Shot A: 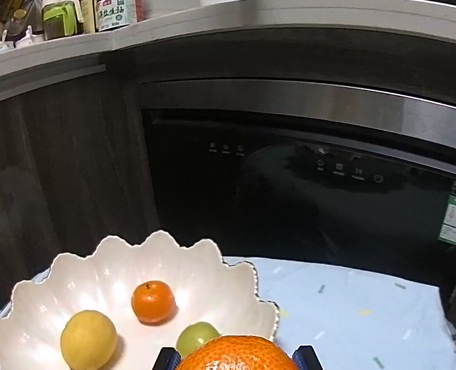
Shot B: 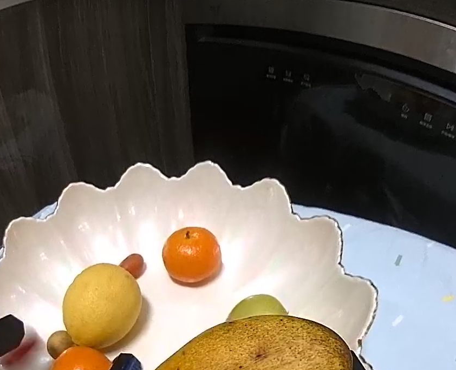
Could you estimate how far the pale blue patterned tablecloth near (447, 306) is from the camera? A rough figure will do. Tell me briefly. I'd estimate 23 cm.
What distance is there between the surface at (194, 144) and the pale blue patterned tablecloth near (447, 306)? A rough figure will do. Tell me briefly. Around 51 cm, point to point.
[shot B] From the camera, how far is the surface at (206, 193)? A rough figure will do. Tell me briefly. Looks like 29 cm.
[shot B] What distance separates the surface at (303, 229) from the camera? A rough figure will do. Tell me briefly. I'd estimate 24 cm.
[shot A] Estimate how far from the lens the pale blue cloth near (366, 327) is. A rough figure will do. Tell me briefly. Around 30 cm.
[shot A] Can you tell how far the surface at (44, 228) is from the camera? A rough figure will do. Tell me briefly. Depth: 54 cm.
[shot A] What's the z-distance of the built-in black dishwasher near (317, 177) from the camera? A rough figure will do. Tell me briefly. 46 cm, roughly.
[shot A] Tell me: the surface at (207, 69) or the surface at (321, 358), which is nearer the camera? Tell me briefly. That would be the surface at (321, 358).
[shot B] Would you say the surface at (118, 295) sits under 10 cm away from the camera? No.
